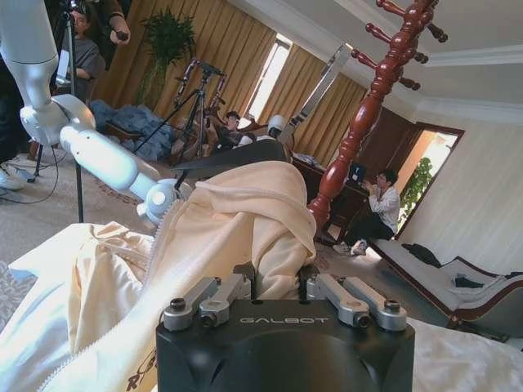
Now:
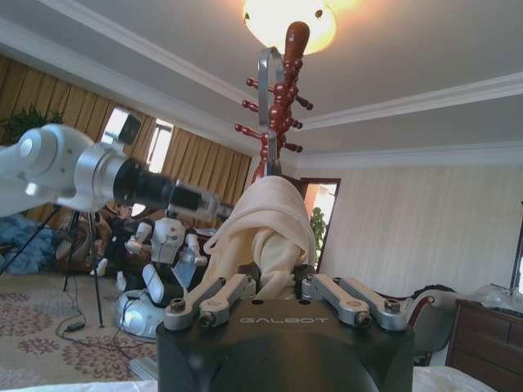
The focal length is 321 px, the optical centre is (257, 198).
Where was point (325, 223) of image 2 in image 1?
[431, 176]
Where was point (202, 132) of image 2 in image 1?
[320, 54]
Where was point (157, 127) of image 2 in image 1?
[276, 43]
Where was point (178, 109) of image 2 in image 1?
[301, 24]
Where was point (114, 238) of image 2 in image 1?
[219, 146]
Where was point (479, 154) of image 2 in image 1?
out of view
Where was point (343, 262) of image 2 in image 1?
[438, 221]
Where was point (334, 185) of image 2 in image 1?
[454, 137]
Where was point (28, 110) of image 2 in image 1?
[164, 12]
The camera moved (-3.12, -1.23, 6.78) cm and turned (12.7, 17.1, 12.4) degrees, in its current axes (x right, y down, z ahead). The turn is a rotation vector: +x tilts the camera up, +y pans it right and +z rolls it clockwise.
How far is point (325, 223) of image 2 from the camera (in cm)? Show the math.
Match in image 1: (431, 176)
Lens distortion: small
Without the rotation = (431, 176) rotated by (-12.7, -17.1, -12.4) degrees = (321, 223)
Disparity in x = 321 − 325 = -4 px, too small to triangulate
Depth by eye ≈ 510.8 cm
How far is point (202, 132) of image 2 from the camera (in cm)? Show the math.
Match in image 1: (320, 54)
Lens distortion: small
Without the rotation = (320, 54) rotated by (-12.7, -17.1, -12.4) degrees = (200, 134)
Disparity in x = 200 − 202 = -2 px, too small to triangulate
Depth by eye ≈ 505.8 cm
